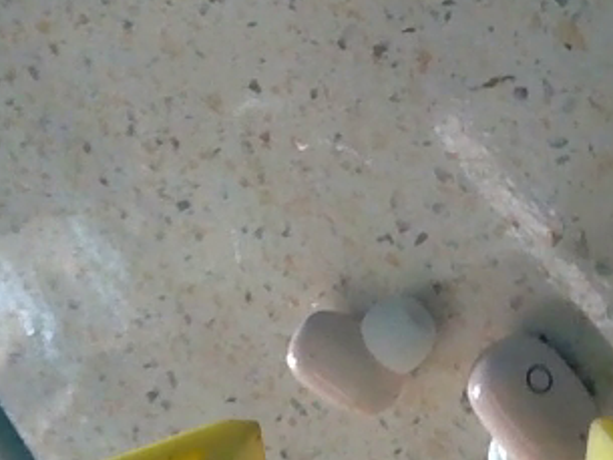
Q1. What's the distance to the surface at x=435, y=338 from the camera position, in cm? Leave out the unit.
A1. 13.3

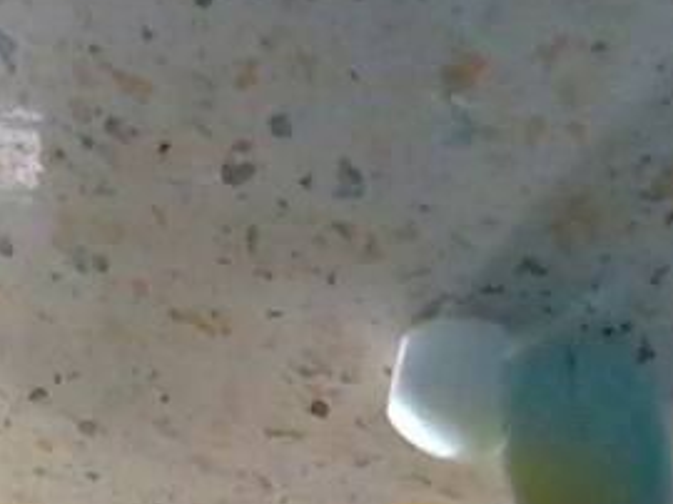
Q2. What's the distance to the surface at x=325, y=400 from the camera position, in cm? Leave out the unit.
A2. 9.9

